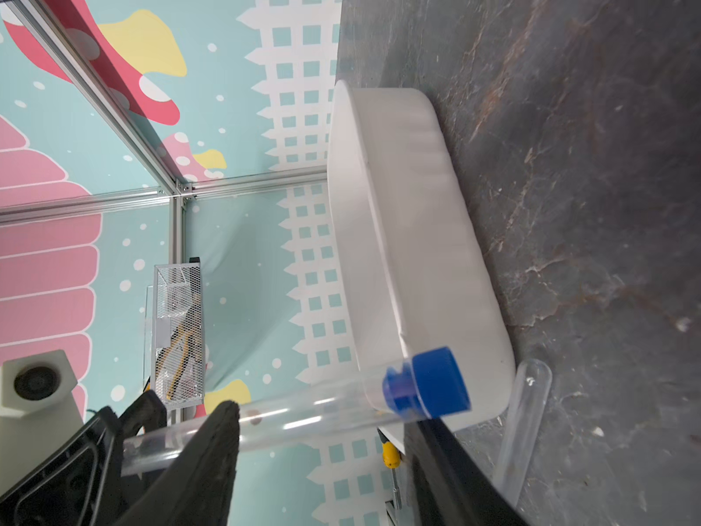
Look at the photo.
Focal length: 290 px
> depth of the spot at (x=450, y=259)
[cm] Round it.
18 cm.
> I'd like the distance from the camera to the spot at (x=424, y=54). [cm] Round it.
22 cm.
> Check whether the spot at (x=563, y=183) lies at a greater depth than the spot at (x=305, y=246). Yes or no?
No.
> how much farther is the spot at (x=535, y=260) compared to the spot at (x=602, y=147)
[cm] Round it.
4 cm.
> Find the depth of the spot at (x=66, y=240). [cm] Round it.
68 cm.
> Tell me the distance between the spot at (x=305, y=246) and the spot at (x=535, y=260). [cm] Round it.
65 cm.
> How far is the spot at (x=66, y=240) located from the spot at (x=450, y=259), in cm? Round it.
94 cm.
